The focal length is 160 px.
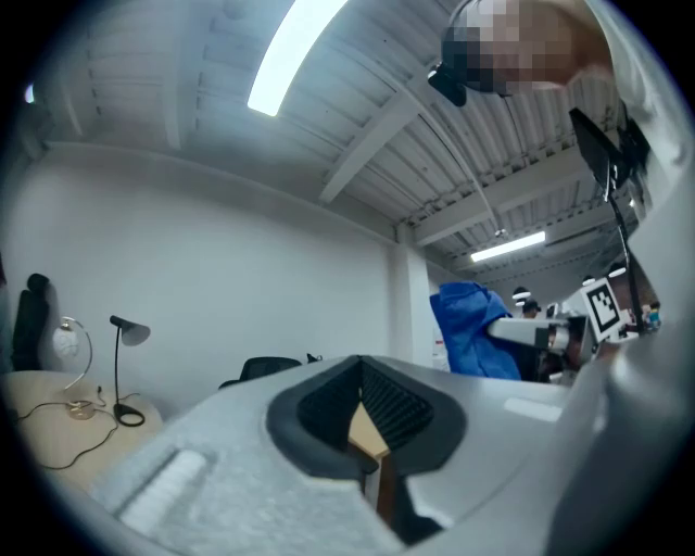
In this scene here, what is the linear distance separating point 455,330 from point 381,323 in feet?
5.897

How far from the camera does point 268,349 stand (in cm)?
112.5

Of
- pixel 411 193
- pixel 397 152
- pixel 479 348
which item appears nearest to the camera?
pixel 479 348

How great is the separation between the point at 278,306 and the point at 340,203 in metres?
1.273

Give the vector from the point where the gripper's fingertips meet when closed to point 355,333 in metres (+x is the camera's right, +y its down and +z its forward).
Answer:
(0.055, 0.534, 1.524)

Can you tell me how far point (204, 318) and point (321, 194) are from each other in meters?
1.475

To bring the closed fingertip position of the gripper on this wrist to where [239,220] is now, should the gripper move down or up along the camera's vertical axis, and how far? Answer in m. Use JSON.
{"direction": "up", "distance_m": 0.522}

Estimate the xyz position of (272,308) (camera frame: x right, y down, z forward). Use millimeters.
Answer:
(-615, 253, 1216)

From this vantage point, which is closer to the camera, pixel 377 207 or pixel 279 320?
pixel 279 320

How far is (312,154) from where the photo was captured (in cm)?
133.3

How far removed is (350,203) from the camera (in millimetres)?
1842

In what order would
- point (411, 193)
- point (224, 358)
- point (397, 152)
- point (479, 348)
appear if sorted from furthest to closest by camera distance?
1. point (411, 193)
2. point (397, 152)
3. point (224, 358)
4. point (479, 348)

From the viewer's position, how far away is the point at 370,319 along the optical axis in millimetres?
1801

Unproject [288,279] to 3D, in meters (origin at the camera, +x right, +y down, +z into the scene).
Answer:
(-0.523, 0.022, 1.349)

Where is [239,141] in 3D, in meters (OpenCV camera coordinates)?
(-1.027, -1.267, 1.093)

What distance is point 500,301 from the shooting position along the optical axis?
0.541ft

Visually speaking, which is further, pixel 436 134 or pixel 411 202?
pixel 411 202

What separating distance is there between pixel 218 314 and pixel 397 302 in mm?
1924

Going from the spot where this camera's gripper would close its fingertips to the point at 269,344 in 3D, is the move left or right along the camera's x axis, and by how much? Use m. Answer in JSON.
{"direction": "left", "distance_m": 0.622}

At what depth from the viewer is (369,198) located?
189.3cm

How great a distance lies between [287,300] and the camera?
1306 millimetres

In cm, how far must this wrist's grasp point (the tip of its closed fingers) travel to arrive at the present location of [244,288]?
129.2

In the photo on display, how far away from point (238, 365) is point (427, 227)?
8.677 ft

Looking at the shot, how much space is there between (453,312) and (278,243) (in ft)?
4.730

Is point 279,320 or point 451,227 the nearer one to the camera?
point 279,320

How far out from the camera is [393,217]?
2230 millimetres

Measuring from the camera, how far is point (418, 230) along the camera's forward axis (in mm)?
2310
